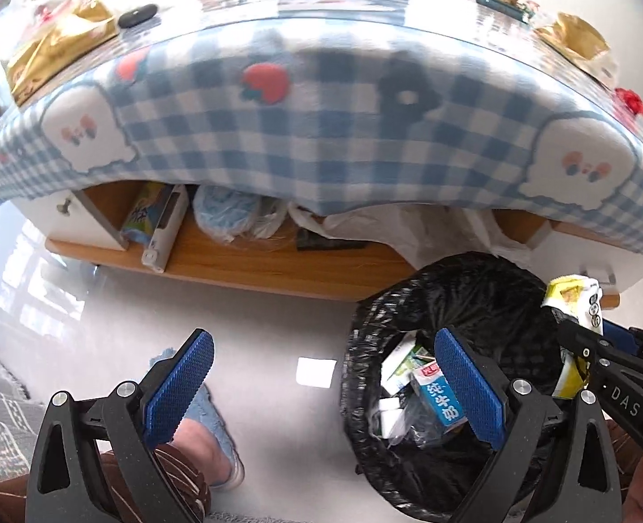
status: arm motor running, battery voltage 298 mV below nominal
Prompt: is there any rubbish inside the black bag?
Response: yes, there is

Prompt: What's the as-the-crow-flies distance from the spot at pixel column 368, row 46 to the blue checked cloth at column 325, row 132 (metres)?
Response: 0.047

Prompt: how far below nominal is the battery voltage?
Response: the battery voltage is 298 mV below nominal.

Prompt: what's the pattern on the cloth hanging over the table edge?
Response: checks with cartoon prints

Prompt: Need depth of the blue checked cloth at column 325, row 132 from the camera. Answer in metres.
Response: 0.122

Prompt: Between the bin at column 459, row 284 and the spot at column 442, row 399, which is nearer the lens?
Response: bin

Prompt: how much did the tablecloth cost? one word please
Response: unknown

